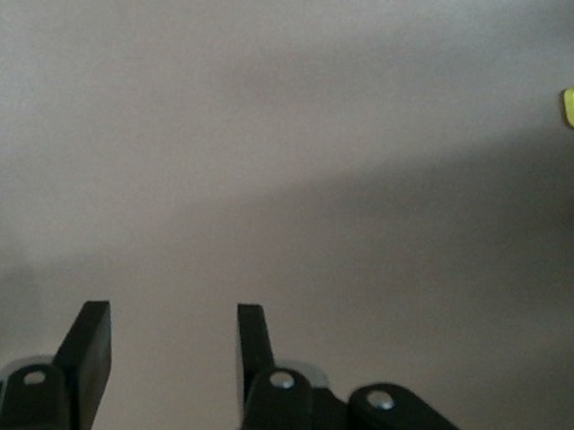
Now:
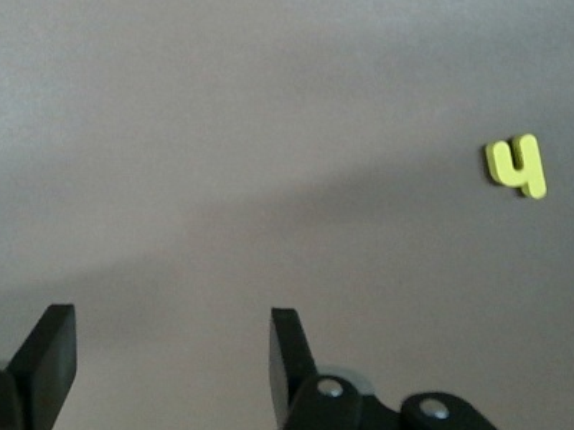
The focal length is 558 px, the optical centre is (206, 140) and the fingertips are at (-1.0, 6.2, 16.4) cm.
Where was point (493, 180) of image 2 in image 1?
[570, 125]
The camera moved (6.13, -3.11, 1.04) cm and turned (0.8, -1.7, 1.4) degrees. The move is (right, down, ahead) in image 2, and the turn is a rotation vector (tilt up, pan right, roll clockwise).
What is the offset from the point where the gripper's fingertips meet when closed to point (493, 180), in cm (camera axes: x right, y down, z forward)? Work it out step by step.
Same point in image 1: (570, 125)
Lens distortion: small
Corrected for the turn = (570, 125) rotated by (-0.8, 1.7, -1.4) degrees = (594, 123)
Parallax in x = 594 − 493 = 101 px
Pixels from centre = 594 − 206 = 388 px
Depth = (focal length × move right − pixels from centre × move ahead) ÷ parallax = (558 × 6.13 − 388 × 1.04) ÷ 101 = (3420.54 − 403.52) ÷ 101 = 3017.02 ÷ 101 = 29.9 cm
Right of the camera = (x − centre x) × depth ÷ focal length = (493 − 206) × 29.9 ÷ 558 = 15.4 cm
Down from the camera = (y − centre y) × depth ÷ focal length = (180 − 140) × 29.9 ÷ 558 = 2.1 cm
From the fingertips = (right, down, depth) − fingertips = (15.4, 2.1, 29.9) − (-1.0, 6.2, 16.4) = (16.4, -4.1, 13.5) cm
Between the fingers? no
